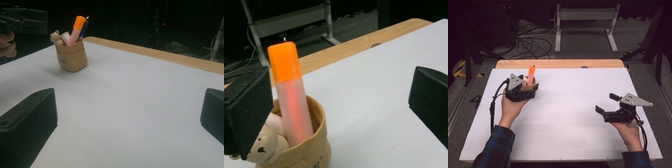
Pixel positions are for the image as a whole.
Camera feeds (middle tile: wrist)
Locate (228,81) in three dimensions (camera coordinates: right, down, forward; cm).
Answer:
(-94.7, -1.7, 146.2)

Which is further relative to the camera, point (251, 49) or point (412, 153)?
point (251, 49)

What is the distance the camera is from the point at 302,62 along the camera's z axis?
42.1 centimetres

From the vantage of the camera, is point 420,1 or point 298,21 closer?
point 420,1

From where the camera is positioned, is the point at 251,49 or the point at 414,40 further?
the point at 251,49

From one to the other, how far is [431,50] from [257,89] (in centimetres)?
41.4

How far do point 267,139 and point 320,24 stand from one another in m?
2.308

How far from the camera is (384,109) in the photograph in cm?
27.1

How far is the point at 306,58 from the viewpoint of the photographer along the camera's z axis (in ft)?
1.415

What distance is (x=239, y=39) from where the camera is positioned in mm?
1490

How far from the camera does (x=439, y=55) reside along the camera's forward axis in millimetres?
379

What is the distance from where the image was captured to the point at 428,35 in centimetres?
45.7

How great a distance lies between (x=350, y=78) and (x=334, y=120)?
10.5 centimetres

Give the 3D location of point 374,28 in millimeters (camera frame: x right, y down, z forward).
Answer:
(461, -659, 2077)

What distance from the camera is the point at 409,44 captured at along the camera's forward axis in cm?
42.3

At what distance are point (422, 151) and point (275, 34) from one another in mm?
2055

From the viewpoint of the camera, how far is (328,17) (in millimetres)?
1748
